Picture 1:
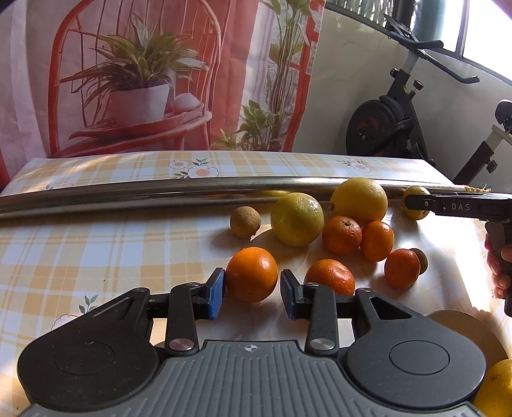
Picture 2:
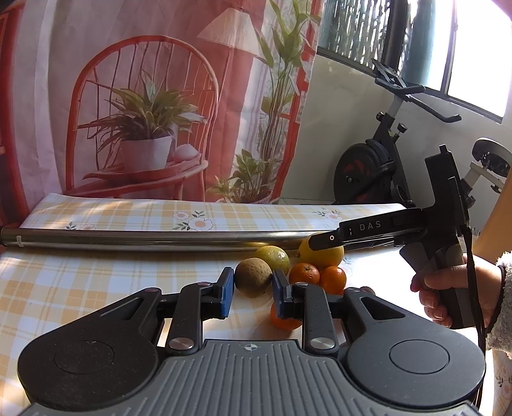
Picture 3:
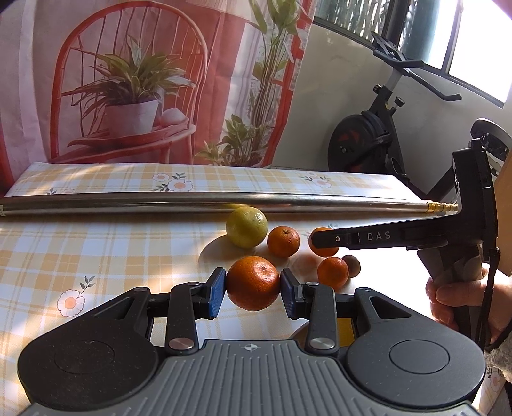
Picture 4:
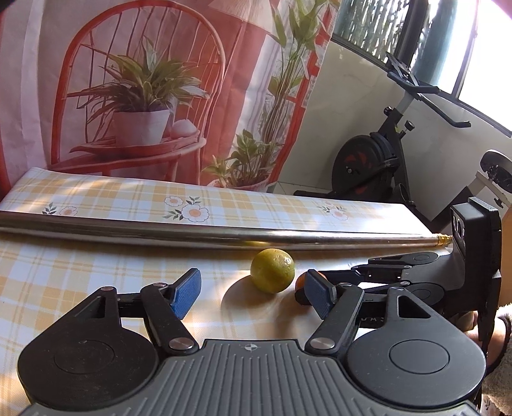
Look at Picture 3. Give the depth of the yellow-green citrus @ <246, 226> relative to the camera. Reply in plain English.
I'd estimate 256 millimetres.
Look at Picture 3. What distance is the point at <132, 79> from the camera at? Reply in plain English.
I'd estimate 426 millimetres.
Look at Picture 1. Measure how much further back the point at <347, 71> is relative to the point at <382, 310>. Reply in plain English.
Roughly 1084 millimetres farther from the camera.
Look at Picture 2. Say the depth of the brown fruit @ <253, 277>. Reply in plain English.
The brown fruit @ <253, 277> sits about 135 millimetres away.
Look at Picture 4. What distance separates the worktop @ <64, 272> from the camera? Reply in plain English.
Depth: 185 millimetres.
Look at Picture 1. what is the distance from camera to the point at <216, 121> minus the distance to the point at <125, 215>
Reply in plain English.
About 435 millimetres further away.
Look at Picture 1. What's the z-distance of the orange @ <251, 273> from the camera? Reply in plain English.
147 millimetres.
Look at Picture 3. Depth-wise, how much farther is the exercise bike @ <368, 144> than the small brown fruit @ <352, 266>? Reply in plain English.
About 858 millimetres.
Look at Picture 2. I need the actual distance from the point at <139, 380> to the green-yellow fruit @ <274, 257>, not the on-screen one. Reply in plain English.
Just about 234 millimetres.
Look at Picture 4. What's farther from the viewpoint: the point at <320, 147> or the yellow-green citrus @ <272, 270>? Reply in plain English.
I'd go with the point at <320, 147>.
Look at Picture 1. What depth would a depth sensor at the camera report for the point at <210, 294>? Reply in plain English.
The depth is 104 millimetres.
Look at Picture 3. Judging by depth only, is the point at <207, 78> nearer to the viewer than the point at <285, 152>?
Yes
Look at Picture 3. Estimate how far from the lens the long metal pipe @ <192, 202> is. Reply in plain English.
288 millimetres, roughly.
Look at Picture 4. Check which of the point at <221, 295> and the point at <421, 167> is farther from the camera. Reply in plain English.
The point at <421, 167> lies farther out.
